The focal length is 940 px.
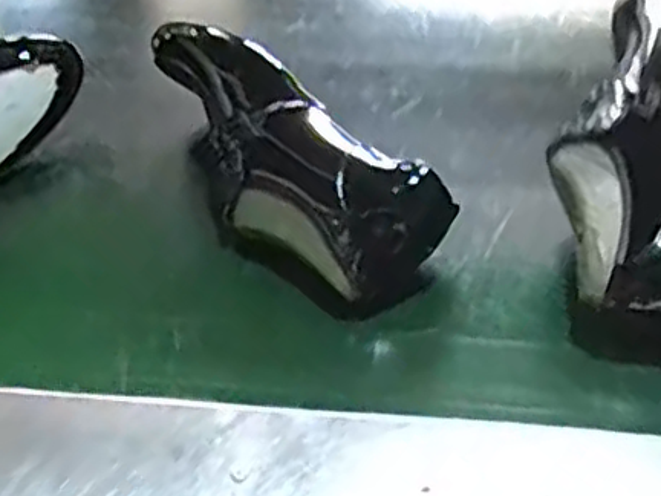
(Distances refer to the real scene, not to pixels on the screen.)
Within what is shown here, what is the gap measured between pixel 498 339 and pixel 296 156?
0.554 ft

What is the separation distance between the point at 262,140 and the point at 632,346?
260 millimetres

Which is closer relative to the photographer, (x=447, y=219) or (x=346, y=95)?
(x=447, y=219)

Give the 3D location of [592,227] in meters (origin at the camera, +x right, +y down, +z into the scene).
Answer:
(0.153, -0.012, 0.551)

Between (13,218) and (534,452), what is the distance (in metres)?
0.44

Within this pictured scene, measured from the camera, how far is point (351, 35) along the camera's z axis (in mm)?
802

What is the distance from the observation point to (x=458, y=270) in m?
0.62

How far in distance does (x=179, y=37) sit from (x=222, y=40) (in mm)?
33

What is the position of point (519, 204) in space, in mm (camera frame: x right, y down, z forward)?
(130, -30, 650)

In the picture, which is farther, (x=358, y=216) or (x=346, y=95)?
(x=346, y=95)

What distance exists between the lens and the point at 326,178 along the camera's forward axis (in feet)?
1.92

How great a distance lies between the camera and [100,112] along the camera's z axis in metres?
0.77

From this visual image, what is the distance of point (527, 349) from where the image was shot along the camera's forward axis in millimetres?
576

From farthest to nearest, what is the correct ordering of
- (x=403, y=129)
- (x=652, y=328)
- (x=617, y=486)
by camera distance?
(x=403, y=129), (x=652, y=328), (x=617, y=486)

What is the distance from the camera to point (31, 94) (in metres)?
0.69

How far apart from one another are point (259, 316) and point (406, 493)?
0.571ft

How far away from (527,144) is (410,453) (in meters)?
0.28

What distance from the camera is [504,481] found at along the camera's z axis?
18.91 inches

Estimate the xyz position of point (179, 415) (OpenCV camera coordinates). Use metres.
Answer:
(-0.084, 0.093, 0.522)

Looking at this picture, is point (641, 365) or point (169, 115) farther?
point (169, 115)

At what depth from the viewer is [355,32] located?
806mm

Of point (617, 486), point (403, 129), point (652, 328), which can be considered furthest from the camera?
point (403, 129)

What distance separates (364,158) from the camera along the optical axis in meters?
0.57
